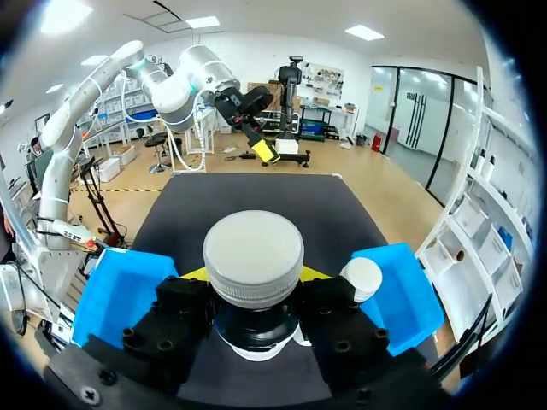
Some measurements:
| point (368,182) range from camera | 238.0 cm |
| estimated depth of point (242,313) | 7.8 cm |
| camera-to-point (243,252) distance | 7.1 cm |
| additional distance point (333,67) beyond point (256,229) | 320.9 cm |
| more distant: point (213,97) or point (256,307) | Point (213,97) |
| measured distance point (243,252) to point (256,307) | 2.8 cm |
